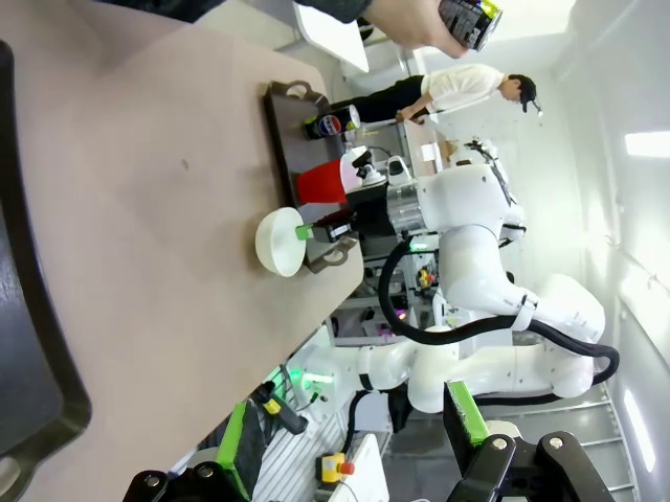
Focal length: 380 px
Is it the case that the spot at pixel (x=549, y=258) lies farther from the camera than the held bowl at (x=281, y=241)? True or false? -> True.
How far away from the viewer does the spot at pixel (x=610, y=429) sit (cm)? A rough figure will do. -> 270
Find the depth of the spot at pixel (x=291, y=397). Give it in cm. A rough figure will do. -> 91
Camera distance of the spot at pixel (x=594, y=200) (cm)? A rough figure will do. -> 348
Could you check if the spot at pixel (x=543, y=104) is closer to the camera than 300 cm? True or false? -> False.
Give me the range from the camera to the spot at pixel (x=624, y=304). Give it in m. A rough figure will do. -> 2.99
